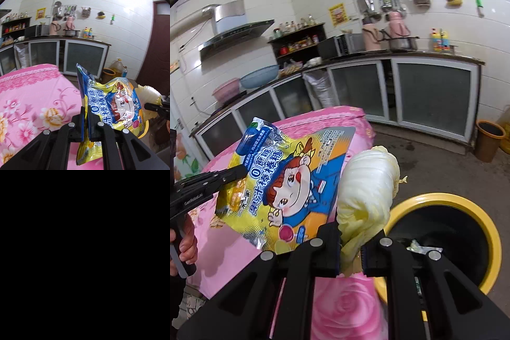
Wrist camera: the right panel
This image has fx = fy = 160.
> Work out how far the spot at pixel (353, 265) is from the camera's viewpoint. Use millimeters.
93 millimeters
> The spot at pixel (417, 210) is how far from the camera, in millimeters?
321 millimeters
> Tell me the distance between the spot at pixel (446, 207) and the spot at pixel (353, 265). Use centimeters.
30.9 centimeters
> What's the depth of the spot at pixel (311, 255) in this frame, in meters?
0.071 meters
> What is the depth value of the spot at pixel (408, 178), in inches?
39.1 inches
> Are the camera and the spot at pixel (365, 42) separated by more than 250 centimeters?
no
